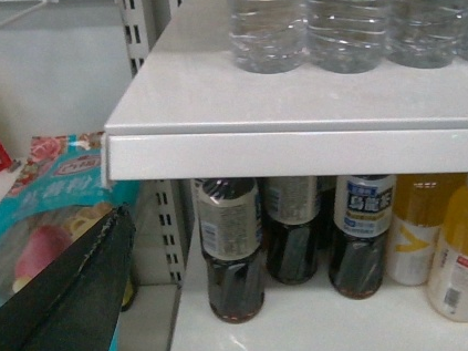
Looking down the gripper's axis, how far ahead of the tips is the yellow juice bottle @ (466, 266)? [centimeters] No need to be exact.
about 23 centimeters
The yellow juice bottle @ (466, 266) sits on which side of the fingers, left or right?
right
Robot, how far up or down in your own frame do you need to shift to line up with the yellow juice bottle @ (466, 266)? [centimeters] No need to be exact.
down: 28 centimeters
